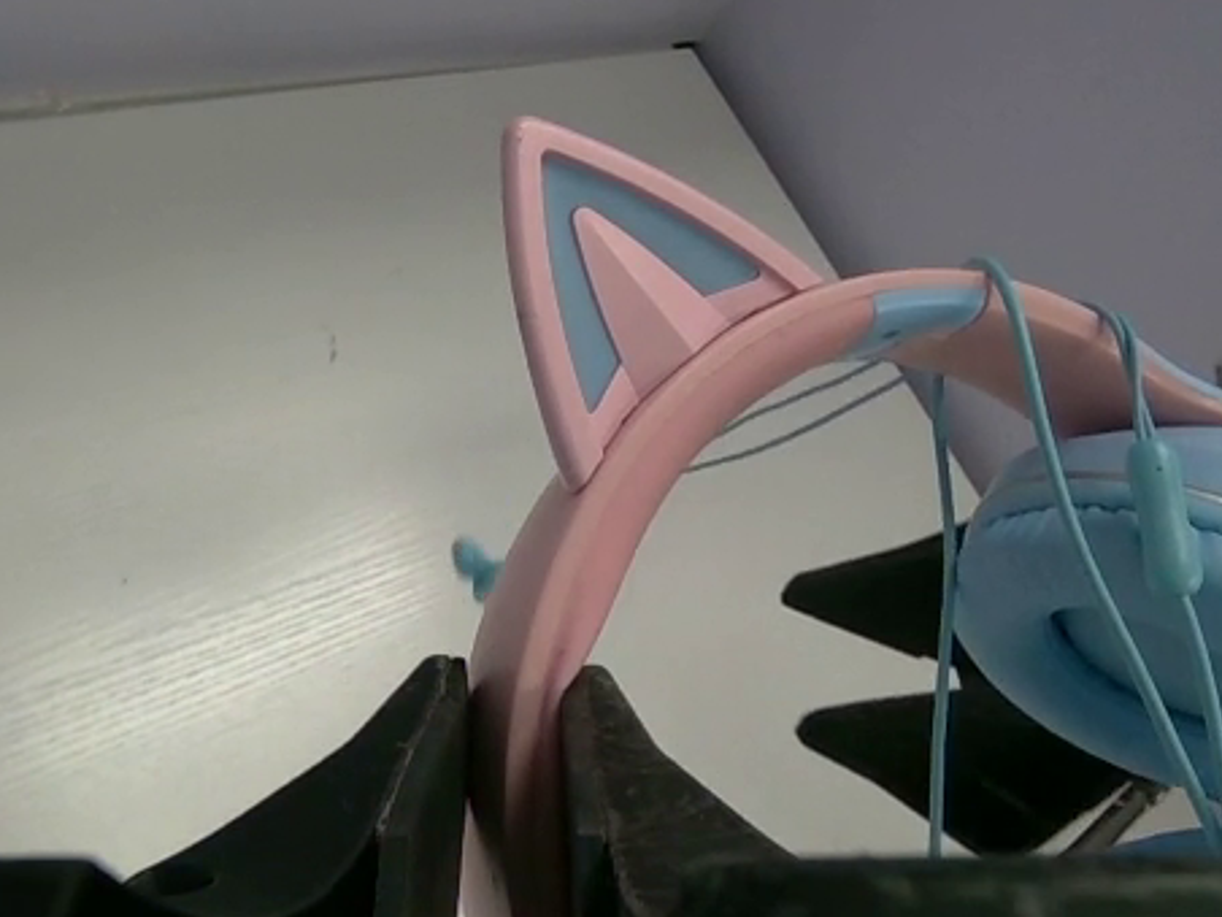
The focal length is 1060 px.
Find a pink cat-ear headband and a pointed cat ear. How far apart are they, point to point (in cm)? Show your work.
Pink cat-ear headband: at (666, 317), depth: about 15.0 cm
Pointed cat ear: at (631, 263), depth: about 15.0 cm
Gap in the image plane: about 0.9 cm
Depth gap = 15.0 - 15.0 = 0.0 cm
Straight-line distance = sqrt(gap in the image plane^2 + depth gap^2) = sqrt(0.9^2 + 0.0^2) = 0.9 cm
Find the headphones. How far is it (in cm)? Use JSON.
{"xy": [1193, 561], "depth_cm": 16.2}
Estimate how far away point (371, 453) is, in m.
0.617
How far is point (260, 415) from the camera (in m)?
0.595
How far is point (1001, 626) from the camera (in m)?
0.203
